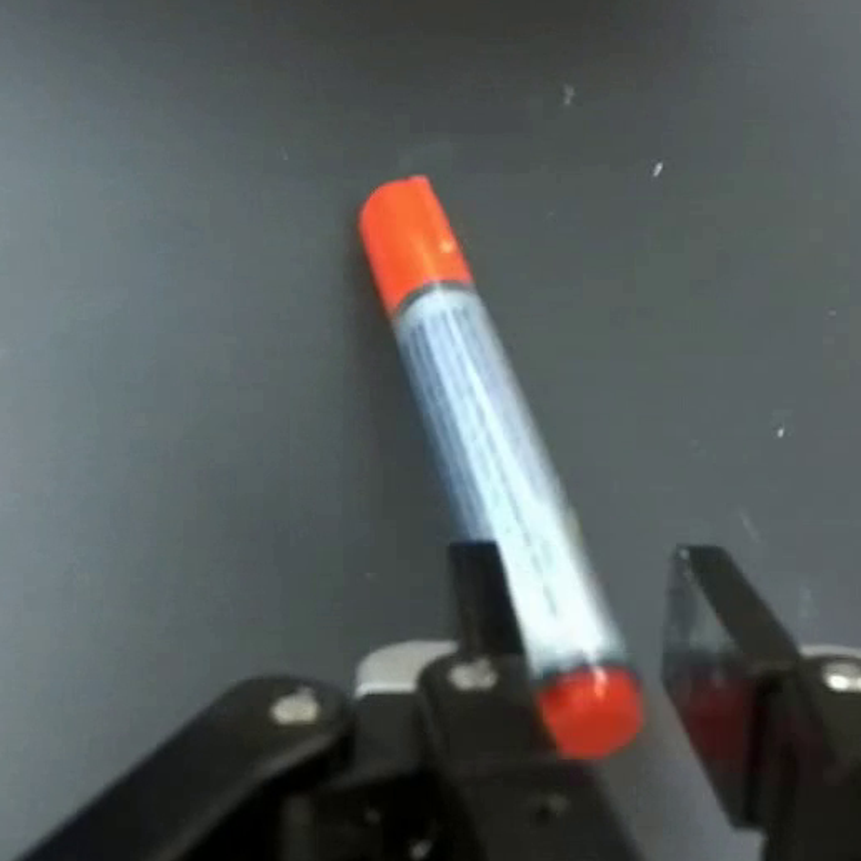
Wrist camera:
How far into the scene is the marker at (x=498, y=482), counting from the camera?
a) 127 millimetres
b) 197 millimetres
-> b)
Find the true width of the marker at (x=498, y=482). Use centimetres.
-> 1.8 centimetres
